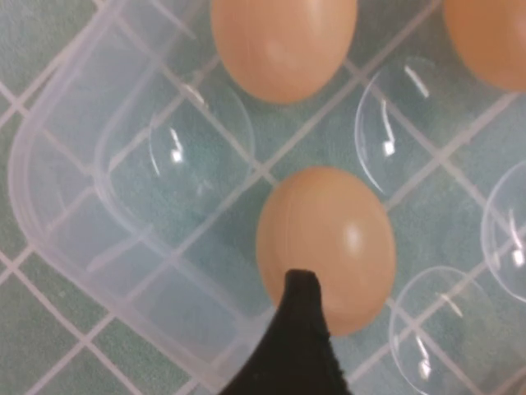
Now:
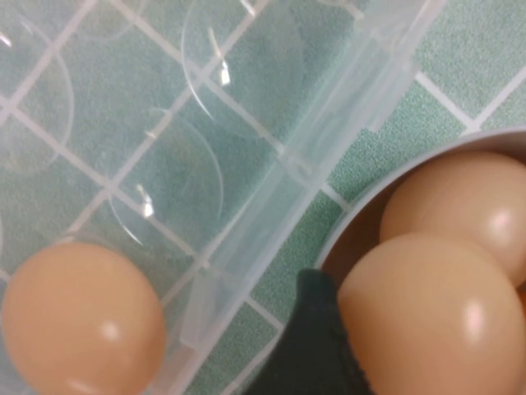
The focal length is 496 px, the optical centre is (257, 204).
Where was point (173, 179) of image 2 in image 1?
out of view
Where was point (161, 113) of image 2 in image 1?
out of view
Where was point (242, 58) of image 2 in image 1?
out of view
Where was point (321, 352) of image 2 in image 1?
on the gripper
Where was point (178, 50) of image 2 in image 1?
out of view
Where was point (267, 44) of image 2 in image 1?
out of view
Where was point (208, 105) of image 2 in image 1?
out of view
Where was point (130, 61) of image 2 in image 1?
out of view
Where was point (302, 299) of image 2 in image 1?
on the gripper
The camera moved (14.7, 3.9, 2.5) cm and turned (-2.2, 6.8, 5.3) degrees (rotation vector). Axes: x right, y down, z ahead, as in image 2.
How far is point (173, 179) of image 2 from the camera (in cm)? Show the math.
Match in image 1: out of view, so can't triangulate
Estimated depth ≈ 15.2 cm
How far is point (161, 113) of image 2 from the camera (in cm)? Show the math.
Match in image 1: out of view, so can't triangulate
Estimated depth ≈ 14.9 cm
